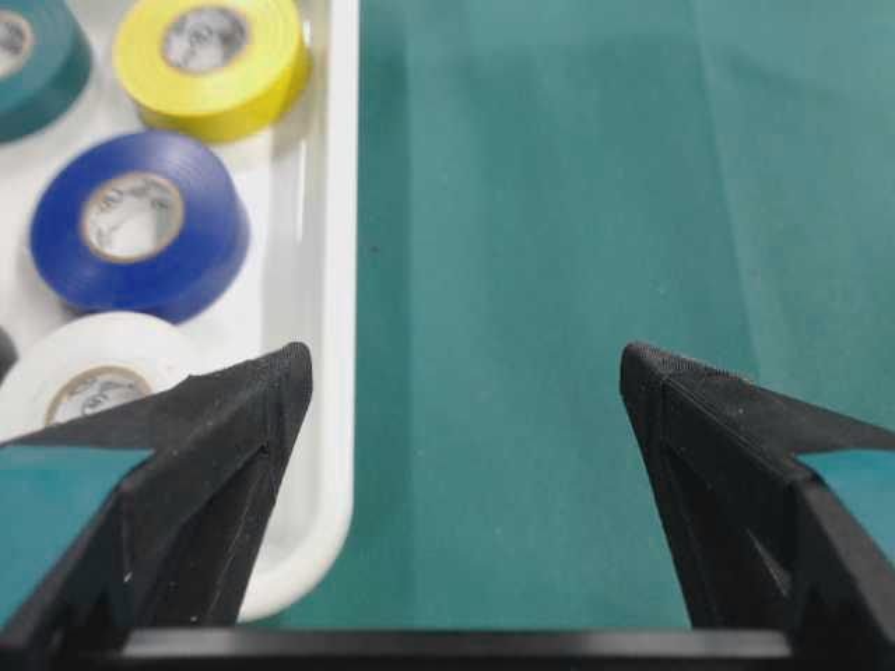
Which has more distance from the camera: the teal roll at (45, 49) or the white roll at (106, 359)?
The teal roll is further.
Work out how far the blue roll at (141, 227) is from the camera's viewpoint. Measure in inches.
13.1 inches from the camera.
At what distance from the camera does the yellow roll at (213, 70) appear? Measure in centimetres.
I'd say 33.9 centimetres.
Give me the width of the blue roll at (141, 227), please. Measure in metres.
I'd put it at 0.076 metres.
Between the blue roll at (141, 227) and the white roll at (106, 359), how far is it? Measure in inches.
2.5 inches
